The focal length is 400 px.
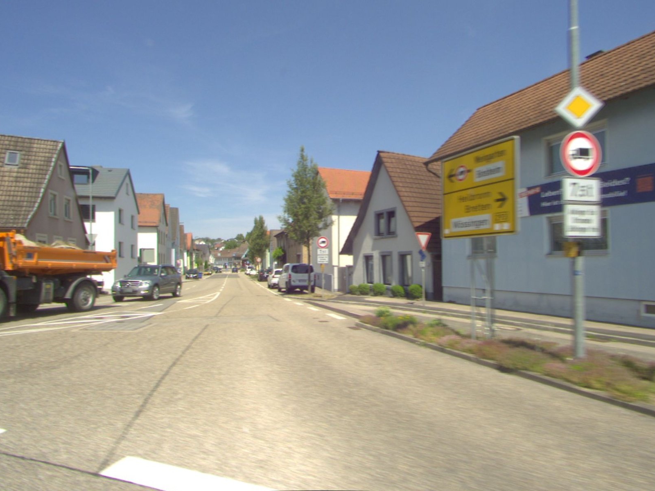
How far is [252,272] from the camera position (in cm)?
7727

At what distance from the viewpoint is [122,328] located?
8870 millimetres

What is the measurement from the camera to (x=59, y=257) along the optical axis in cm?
1159

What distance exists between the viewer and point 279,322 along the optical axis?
10.7m

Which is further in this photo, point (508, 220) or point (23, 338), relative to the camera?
point (23, 338)

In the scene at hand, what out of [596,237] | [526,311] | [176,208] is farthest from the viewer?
[176,208]

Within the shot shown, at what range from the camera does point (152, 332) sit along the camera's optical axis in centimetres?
852

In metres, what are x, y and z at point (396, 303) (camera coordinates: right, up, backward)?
(3.07, -2.51, -17.98)

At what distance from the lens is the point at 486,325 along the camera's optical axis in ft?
40.3

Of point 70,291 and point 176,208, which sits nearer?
point 70,291

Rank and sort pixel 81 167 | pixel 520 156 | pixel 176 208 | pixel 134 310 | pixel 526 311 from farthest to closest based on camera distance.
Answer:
pixel 176 208 > pixel 81 167 > pixel 526 311 > pixel 134 310 > pixel 520 156

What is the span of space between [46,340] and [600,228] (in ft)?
30.3

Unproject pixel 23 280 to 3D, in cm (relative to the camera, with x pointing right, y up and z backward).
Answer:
(-804, -90, -1046)

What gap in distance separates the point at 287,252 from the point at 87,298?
45.0 meters

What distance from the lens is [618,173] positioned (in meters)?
11.8

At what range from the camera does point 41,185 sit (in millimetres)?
21046

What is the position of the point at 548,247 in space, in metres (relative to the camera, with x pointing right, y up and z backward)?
(7.53, -0.06, -13.85)

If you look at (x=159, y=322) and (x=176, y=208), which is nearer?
(x=159, y=322)

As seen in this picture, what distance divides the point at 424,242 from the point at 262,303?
746 cm

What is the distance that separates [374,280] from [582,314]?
1194cm

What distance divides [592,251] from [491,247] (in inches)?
237

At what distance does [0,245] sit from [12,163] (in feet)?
46.9

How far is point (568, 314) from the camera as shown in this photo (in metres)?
13.1
